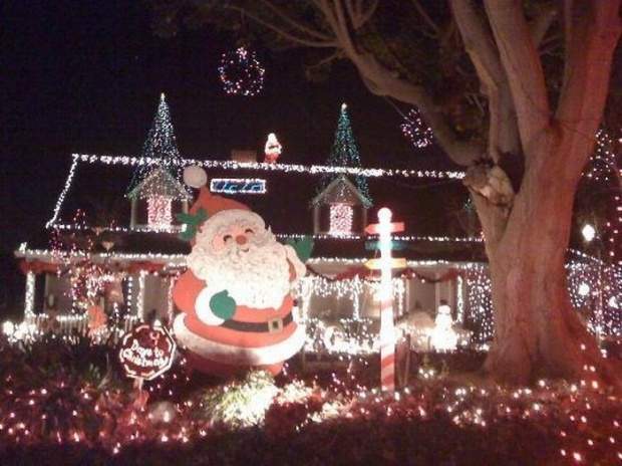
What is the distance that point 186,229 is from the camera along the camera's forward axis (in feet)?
40.8

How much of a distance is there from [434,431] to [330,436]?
1.03 metres

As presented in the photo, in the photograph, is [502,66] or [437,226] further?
[437,226]

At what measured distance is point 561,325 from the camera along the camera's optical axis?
1184 centimetres

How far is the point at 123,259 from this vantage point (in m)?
23.8

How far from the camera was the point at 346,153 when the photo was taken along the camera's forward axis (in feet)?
93.3

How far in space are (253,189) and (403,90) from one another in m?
13.4

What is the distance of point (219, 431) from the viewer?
7.94 meters

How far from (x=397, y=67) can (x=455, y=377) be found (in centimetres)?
564

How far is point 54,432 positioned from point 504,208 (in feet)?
22.4

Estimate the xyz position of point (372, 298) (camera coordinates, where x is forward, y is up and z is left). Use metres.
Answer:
(27.42, -2.06, -1.93)

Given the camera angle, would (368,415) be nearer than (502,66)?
Yes

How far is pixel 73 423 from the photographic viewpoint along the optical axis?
868cm

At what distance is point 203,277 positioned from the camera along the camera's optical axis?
11820 millimetres

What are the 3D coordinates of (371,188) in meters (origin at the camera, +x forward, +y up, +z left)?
(27.84, 1.42, -1.93)

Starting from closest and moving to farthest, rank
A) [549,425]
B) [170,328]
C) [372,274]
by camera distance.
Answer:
[549,425], [170,328], [372,274]

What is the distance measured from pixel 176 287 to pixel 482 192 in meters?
4.44

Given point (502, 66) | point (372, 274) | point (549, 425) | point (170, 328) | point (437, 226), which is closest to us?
point (549, 425)

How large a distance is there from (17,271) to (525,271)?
2798 centimetres

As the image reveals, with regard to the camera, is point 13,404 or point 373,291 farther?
point 373,291

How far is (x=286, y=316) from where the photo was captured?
1235 centimetres

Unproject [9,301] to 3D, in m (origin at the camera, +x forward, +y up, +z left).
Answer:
(33.69, -2.64, 11.60)

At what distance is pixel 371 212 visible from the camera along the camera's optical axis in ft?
89.5
